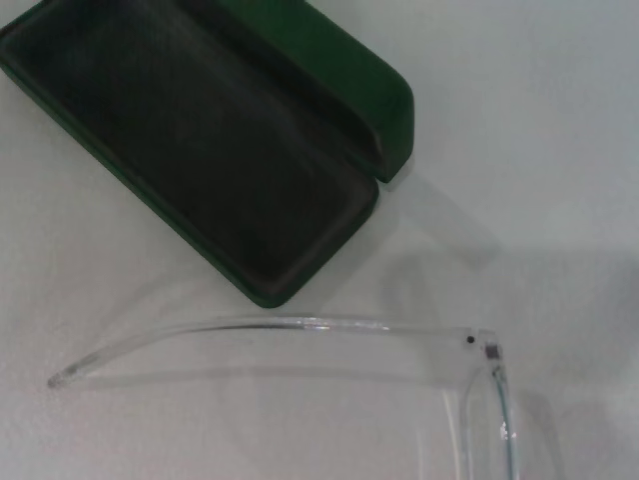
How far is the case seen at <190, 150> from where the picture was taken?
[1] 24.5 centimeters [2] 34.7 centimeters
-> [1] 24.5 centimeters
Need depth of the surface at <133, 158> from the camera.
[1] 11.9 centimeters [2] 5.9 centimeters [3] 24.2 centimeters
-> [3] 24.2 centimeters
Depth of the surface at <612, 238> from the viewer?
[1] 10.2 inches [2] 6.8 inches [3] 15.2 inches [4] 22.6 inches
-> [1] 10.2 inches
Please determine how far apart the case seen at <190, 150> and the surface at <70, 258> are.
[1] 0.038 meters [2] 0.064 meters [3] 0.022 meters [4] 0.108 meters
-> [2] 0.064 meters
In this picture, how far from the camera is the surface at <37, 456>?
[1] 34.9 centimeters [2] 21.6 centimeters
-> [2] 21.6 centimeters
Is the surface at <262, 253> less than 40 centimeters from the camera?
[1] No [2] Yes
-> [2] Yes
